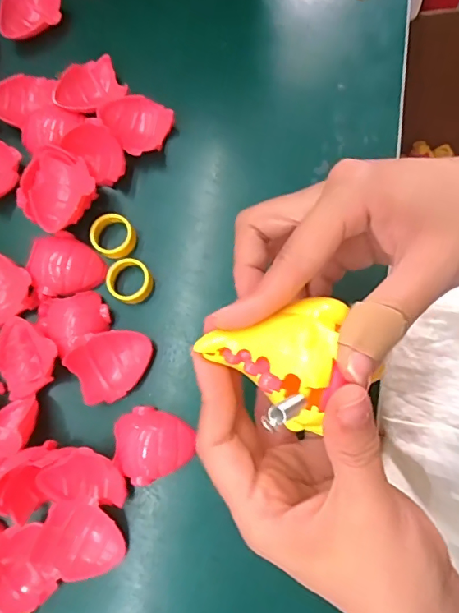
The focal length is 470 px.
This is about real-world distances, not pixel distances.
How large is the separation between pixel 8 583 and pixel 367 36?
380 millimetres

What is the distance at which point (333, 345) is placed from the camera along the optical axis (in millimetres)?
173

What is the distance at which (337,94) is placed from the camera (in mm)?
297

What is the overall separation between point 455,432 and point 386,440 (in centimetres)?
5.1

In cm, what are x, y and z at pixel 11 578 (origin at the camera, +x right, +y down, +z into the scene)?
(-11.0, 13.8, 24.6)

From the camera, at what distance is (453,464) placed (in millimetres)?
316

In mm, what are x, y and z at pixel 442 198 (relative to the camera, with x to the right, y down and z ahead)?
(79, -40, 171)

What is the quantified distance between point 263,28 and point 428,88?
59.0 cm

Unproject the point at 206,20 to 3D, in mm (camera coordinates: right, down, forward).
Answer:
(-16, -203, 327)

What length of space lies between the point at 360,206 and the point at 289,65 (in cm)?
17.8

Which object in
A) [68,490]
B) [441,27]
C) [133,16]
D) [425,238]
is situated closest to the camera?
[425,238]

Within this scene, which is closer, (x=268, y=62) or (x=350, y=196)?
(x=350, y=196)

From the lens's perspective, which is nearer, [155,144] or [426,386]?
[155,144]

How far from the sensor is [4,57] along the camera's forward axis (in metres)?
0.333

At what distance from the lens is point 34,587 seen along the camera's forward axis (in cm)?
24.6

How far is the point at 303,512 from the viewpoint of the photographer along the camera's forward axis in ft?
0.596

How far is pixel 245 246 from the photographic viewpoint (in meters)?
0.210

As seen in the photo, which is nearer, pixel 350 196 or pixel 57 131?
pixel 350 196

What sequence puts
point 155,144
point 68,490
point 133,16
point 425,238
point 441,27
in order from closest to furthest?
1. point 425,238
2. point 68,490
3. point 155,144
4. point 133,16
5. point 441,27

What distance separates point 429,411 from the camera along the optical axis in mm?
339

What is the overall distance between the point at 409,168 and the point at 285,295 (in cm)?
6.8

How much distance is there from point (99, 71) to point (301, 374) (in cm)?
25.0

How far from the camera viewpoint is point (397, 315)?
168 millimetres
